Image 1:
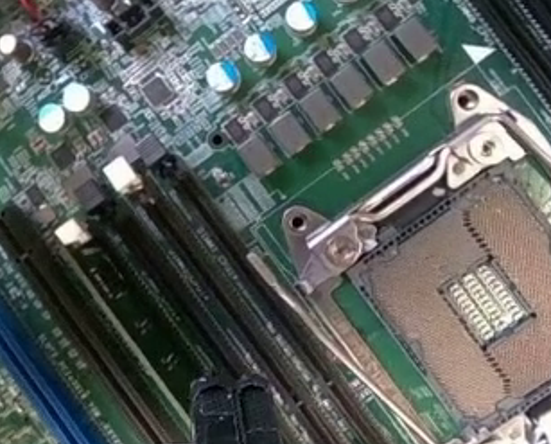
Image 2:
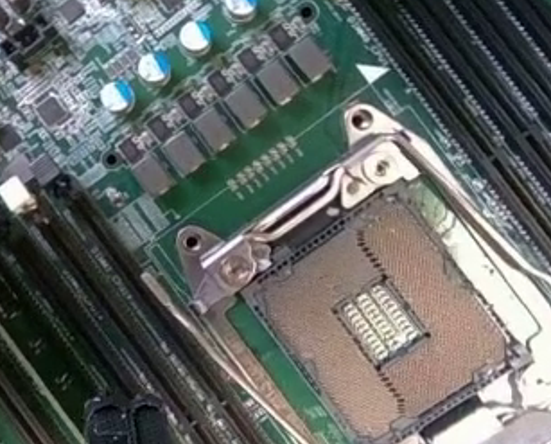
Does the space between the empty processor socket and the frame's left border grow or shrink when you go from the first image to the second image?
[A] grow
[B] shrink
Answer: B
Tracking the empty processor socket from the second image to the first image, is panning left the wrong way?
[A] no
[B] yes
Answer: B
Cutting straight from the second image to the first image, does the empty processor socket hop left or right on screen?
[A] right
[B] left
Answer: A
